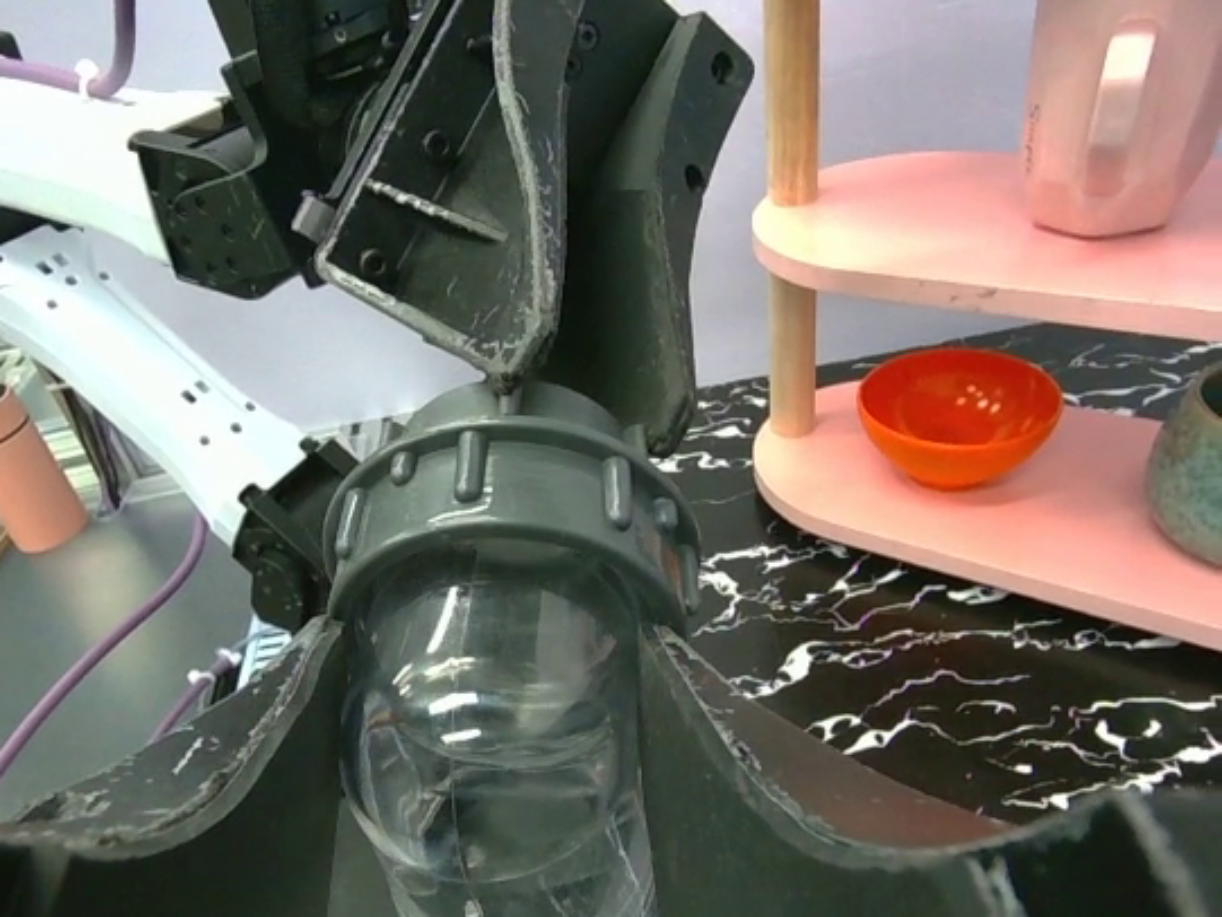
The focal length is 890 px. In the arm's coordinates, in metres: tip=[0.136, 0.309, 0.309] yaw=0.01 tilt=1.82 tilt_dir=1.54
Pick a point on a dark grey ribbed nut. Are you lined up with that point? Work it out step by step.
Dark grey ribbed nut: at (504, 495)
Spot straight below the gripper: (497, 637)
Gap right in the picture ≈ 0.006 m
Gap up in the picture ≈ 0.004 m
Picture right, in the arm's axes = (cos(yaw), sin(yaw)) = (cos(0.01), sin(0.01)) = (1.000, 0.010)
Picture up, in the arm's axes = (-sin(yaw), cos(yaw)) = (-0.010, 1.000)
Move = gap right * picture right + gap up * picture up = 0.006 * (1.000, 0.010) + 0.004 * (-0.010, 1.000) = (0.006, 0.004) m
New position = tip + move = (0.136, 0.309) + (0.006, 0.004) = (0.142, 0.313) m
Distance to move = sqrt(0.006^2 + 0.004^2) = 0.007 m
Lined up (within 0.02 m)? 0.007 < 0.02, so yes
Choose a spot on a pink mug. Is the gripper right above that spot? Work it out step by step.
Pink mug: at (1110, 84)
Spot straight below the gripper: (497, 637)
Gap right in the picture ≈ 0.243 m
Gap up in the picture ≈ 0.271 m
Picture right, in the arm's axes = (cos(yaw), sin(yaw)) = (cos(0.01), sin(0.01)) = (1.000, 0.010)
Picture up, in the arm's axes = (-sin(yaw), cos(yaw)) = (-0.010, 1.000)
Move = gap right * picture right + gap up * picture up = 0.243 * (1.000, 0.010) + 0.271 * (-0.010, 1.000) = (0.240, 0.273) m
New position = tip + move = (0.136, 0.309) + (0.240, 0.273) = (0.376, 0.582) m
Distance to move = sqrt(0.240^2 + 0.273^2) = 0.363 m
Lined up (within 0.02 m)? 0.363 >= 0.02, so no
